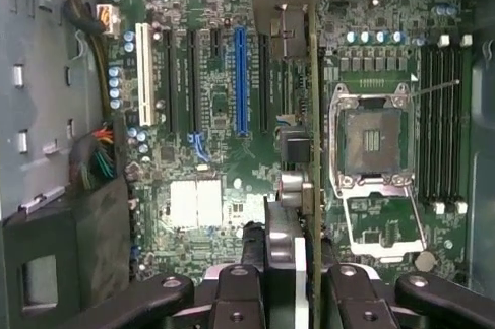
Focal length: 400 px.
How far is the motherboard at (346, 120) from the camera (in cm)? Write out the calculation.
Physical span ≈ 30.3 cm
Edge pixels: (126, 131), (467, 115)
Apparent span = √((467 − 126)² + (131 − 115)²) = 341 px
Depth = focal length × physical span / apparent span = 400 × 30.3 / 341 = 35.5 cm
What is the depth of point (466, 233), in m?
0.371
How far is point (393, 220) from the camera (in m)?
0.367
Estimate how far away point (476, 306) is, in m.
0.088
